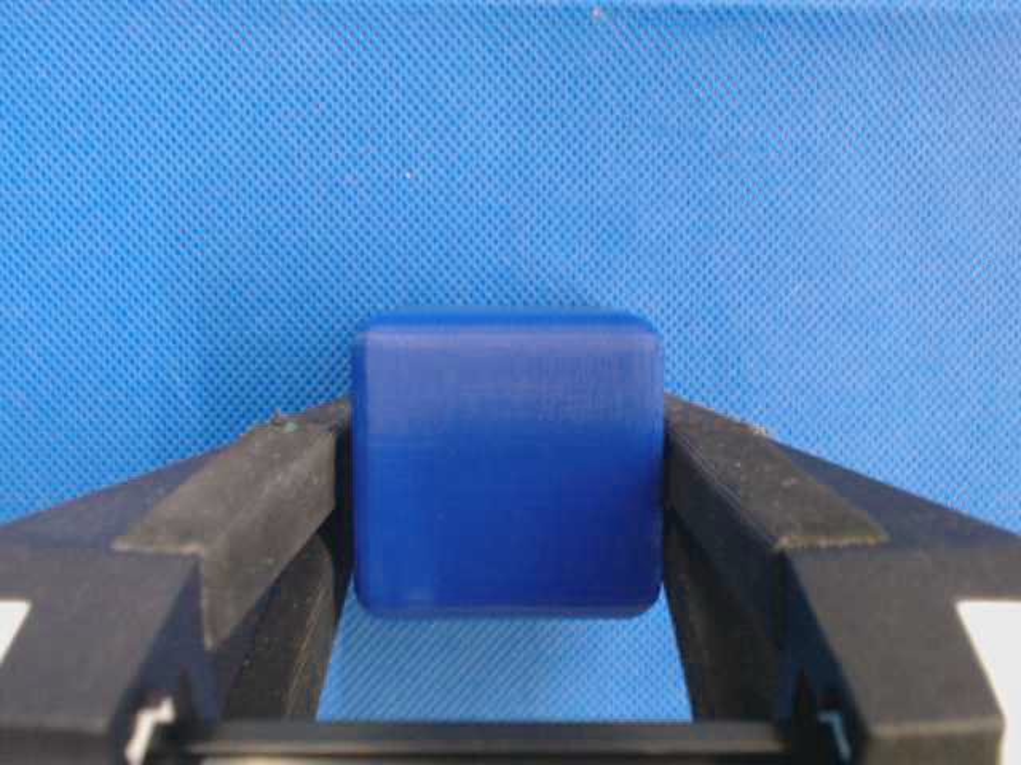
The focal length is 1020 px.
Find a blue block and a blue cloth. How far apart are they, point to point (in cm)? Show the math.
Blue block: at (508, 429), depth ≈ 12.7 cm
Blue cloth: at (785, 184), depth ≈ 14.0 cm
Difference in the image plane ≈ 5.1 cm
Depth difference = 14.0 − 12.7 = 1.3 cm
Total distance = √(difference in the image plane² + depth difference²) = √(5.1² + 1.3²) = 5.3 cm
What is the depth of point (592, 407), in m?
0.127
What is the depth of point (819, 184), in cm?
14.0
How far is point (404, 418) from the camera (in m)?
0.126
